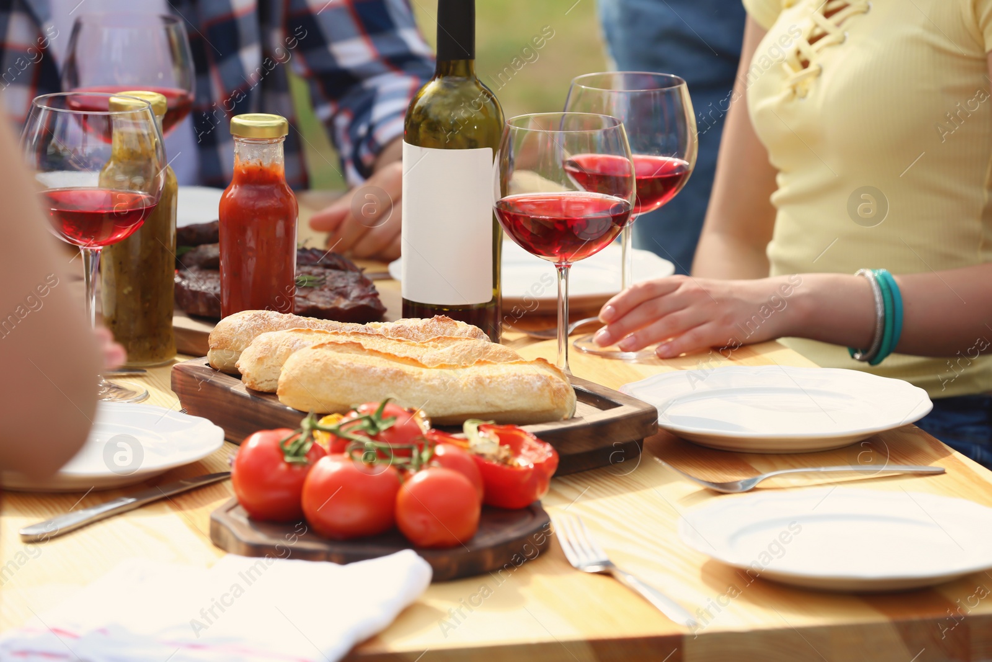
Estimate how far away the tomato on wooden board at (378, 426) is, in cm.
192.2
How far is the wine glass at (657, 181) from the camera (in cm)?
230.6
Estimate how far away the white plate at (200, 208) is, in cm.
259.4
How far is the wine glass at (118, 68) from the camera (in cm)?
238.6
